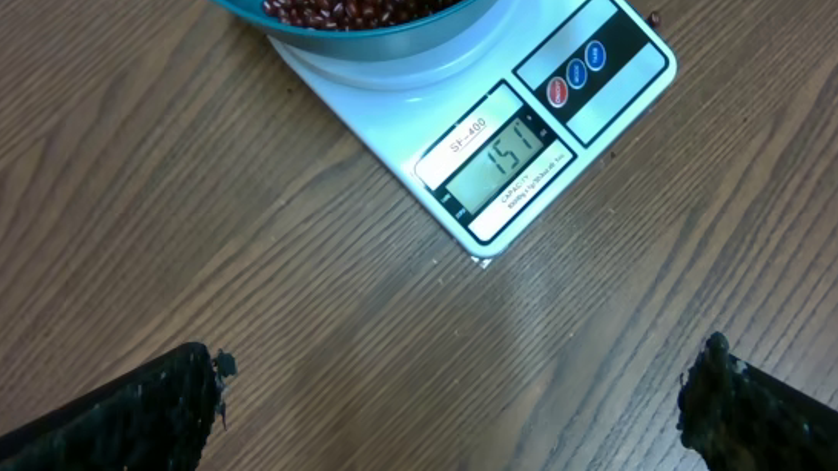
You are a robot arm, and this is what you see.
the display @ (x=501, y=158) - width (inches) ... 0.8
